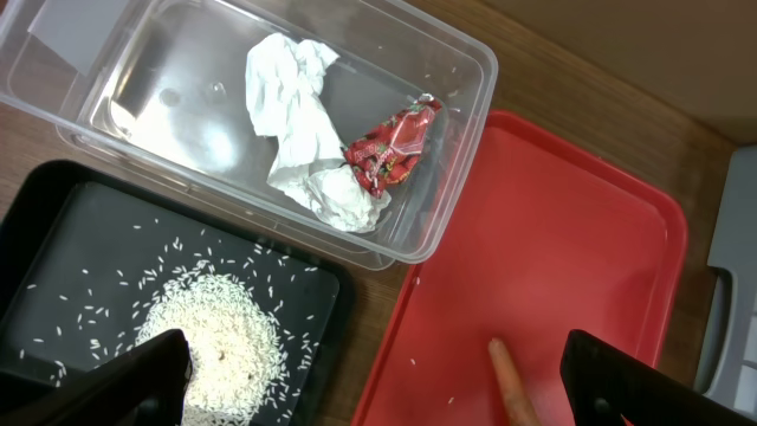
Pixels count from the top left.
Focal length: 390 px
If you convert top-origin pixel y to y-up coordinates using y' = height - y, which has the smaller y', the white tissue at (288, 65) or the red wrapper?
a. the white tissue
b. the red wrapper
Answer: b
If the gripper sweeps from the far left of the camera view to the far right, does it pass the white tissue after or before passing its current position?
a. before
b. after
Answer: a
